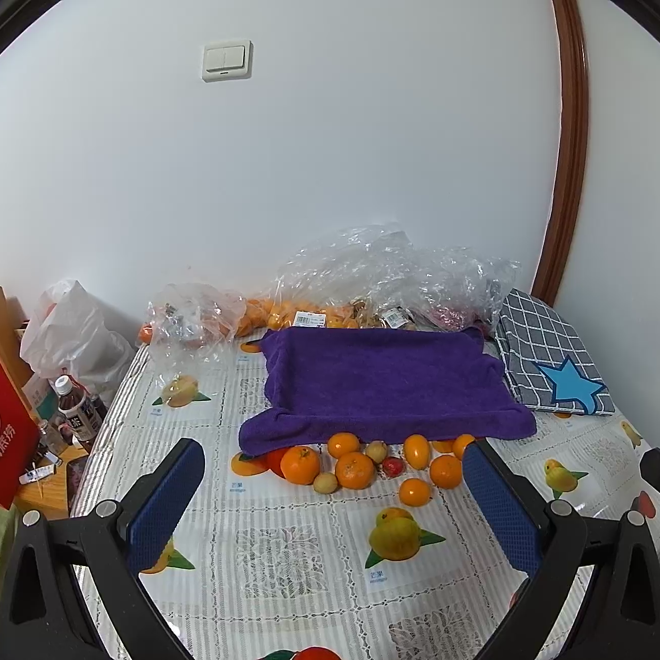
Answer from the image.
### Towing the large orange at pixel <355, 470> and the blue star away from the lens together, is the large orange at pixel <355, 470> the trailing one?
Yes.

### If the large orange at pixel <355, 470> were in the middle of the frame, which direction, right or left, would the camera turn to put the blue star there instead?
Right.

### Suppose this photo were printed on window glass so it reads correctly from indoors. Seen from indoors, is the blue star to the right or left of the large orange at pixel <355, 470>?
Right.

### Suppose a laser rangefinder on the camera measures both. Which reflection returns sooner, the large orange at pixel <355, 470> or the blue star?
The large orange.

